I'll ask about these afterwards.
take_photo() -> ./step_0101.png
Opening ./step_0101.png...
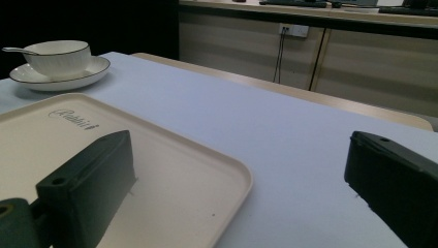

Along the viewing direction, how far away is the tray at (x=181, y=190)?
23.6 cm
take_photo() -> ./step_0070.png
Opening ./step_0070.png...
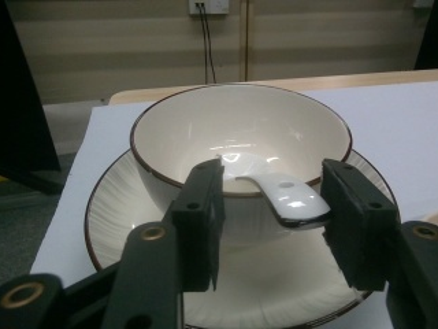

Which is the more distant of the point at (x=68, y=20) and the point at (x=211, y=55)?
the point at (x=211, y=55)
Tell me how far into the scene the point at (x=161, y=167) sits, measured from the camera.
17.5 cm
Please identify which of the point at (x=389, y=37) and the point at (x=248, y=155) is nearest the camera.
the point at (x=248, y=155)
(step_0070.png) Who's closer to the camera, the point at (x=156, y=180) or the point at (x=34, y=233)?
the point at (x=156, y=180)
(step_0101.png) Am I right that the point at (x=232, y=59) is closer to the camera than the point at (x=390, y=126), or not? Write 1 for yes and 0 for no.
0
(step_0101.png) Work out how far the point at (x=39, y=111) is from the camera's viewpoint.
36.4 cm
